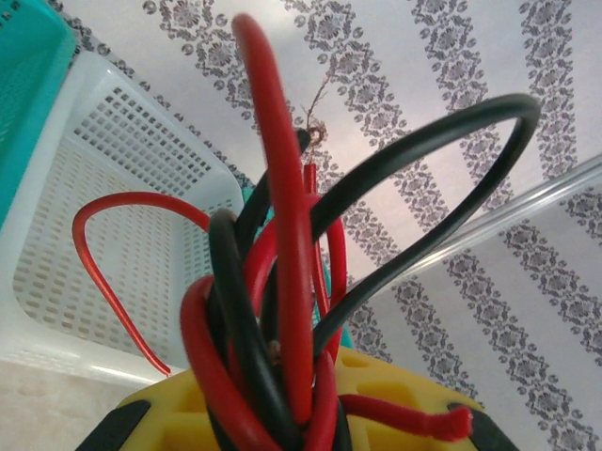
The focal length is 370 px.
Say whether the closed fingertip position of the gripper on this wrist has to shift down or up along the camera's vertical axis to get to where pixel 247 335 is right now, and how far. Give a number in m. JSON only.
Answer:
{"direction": "up", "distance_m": 0.019}

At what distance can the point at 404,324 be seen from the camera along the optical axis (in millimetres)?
842

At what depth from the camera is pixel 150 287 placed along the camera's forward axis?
43.6cm

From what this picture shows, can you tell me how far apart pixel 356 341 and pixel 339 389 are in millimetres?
860

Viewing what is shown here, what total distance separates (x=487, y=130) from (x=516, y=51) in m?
0.14

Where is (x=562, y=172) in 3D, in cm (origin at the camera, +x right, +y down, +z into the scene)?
(57.0, -11.9, 77.7)

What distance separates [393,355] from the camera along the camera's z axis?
2.693 feet

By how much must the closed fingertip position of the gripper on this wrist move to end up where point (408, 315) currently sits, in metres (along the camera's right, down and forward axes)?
(0.260, 0.164, 0.753)

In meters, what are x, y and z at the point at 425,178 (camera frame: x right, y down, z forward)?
(0.253, -0.098, 0.715)

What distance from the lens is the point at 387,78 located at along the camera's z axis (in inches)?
21.57

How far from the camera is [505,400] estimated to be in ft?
2.20

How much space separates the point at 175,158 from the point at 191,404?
1.596 feet

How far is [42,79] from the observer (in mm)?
314

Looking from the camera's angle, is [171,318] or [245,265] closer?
[245,265]

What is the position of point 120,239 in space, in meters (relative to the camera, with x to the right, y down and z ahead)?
(-0.205, 0.012, 0.435)

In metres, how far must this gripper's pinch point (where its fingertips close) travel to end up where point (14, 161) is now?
0.26

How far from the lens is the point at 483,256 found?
819mm

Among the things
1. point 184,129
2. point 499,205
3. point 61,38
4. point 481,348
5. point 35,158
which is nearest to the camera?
point 35,158

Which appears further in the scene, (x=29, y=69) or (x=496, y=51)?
(x=496, y=51)

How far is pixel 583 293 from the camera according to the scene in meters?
0.68

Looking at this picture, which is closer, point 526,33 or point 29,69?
point 29,69

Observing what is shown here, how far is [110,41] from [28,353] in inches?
14.15

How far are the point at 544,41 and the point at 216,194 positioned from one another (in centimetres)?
54.7

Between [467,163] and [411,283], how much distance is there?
31.4 cm

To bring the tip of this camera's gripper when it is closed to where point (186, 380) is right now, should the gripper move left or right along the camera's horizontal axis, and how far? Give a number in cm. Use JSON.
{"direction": "left", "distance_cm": 2.2}

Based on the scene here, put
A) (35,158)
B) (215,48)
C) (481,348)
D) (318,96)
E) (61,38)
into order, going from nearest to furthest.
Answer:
(35,158) → (61,38) → (215,48) → (318,96) → (481,348)

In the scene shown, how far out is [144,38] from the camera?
443mm
